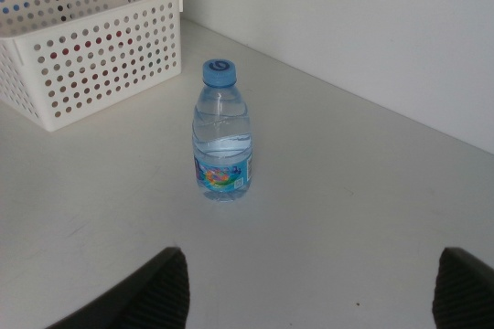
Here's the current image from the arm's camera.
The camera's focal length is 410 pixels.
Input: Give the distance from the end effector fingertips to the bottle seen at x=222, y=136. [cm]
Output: ~32.2 centimetres
